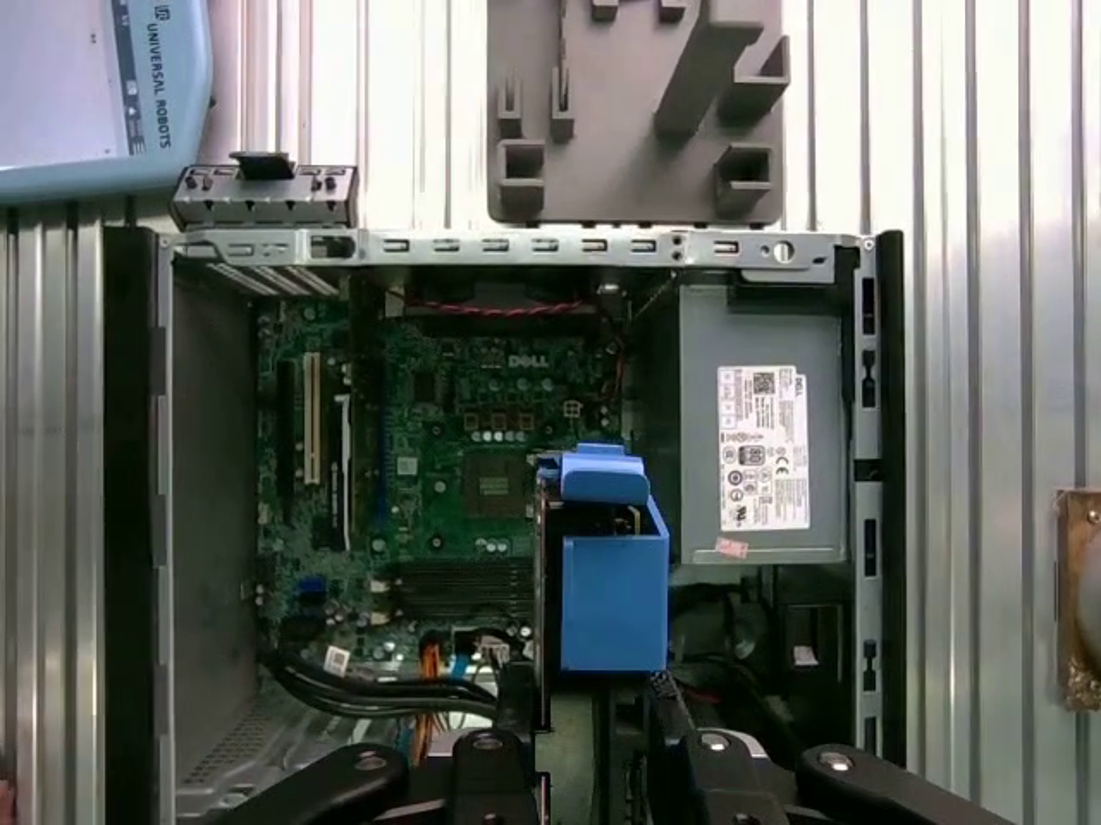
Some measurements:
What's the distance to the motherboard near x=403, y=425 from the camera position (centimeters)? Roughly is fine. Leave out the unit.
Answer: 45
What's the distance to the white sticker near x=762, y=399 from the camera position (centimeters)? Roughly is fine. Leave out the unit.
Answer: 32
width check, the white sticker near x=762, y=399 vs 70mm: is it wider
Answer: No
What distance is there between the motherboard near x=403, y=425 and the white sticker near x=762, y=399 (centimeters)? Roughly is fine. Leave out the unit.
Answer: 24
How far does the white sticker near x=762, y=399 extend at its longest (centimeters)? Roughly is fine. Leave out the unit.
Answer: 8
